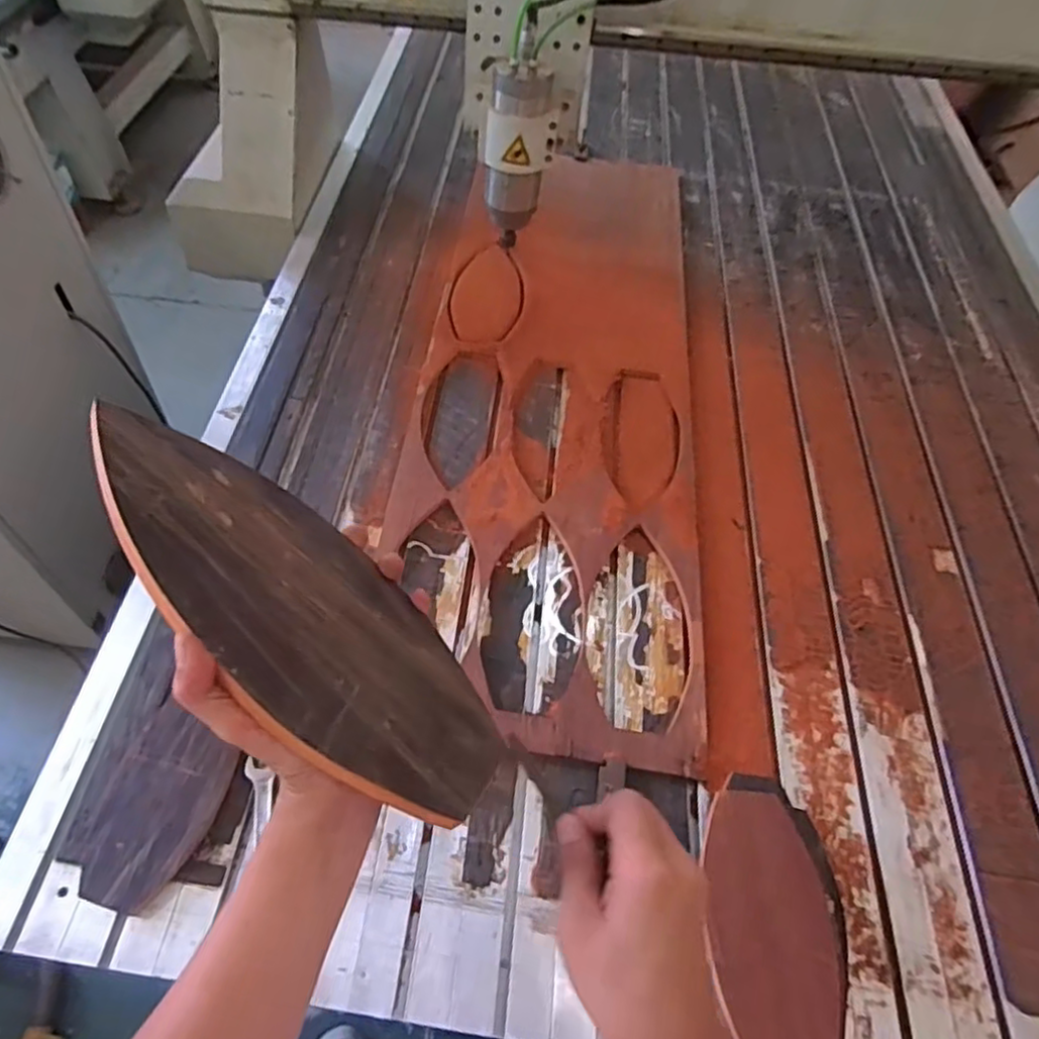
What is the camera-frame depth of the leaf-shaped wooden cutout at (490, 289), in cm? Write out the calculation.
Edge pixels: (490, 245), (490, 345)
Physical size across the line of sight ≈ 18.5 cm
Size in pixels = 345 − 245 = 100 px
Focal length ≈ 670 px
Depth = focal length × physical size / size in pixels = 670 × 18.5 / 100 = 124.0 cm
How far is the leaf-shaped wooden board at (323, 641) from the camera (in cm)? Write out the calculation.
Edge pixels: (92, 412), (479, 801)
Physical size across the line of sight ≈ 29.9 cm
Size in pixels = √((479 − 92)² + (801 − 412)²) = 549 px
Depth = focal length × physical size / size in pixels = 670 × 29.9 / 549 = 36.5 cm
